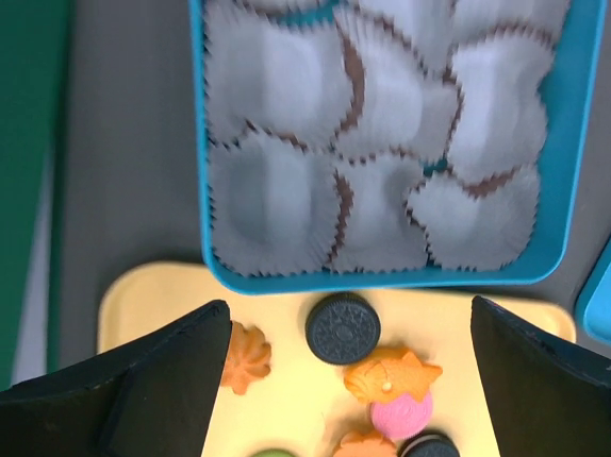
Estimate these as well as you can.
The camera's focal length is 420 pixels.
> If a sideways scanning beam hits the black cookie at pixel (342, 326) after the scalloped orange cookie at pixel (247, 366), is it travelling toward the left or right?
Right.
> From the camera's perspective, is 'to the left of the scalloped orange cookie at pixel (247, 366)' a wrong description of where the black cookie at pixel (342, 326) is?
Yes.
